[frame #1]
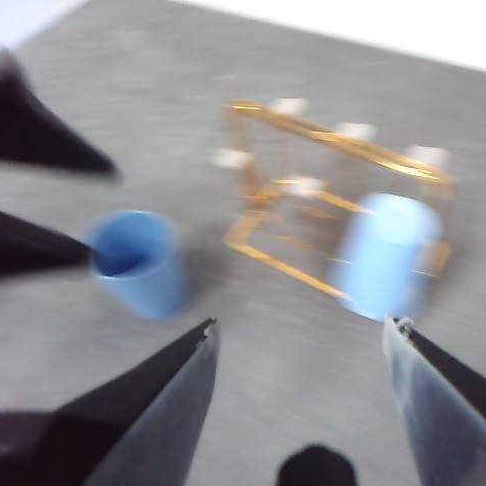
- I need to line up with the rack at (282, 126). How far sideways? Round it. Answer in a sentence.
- The lateral offset of the rack at (282, 126) from the gripper fingertips is 1 in left.
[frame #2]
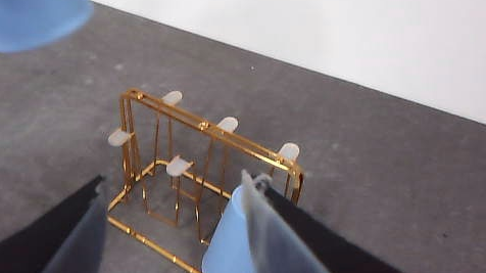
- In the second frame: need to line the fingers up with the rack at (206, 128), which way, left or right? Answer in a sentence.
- The side of the gripper that the rack at (206, 128) is on is the right.
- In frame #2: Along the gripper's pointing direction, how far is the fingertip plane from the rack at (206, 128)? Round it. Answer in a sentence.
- Only counting the approach direction, the rack at (206, 128) is forward of the fingertip plane by 13 in.
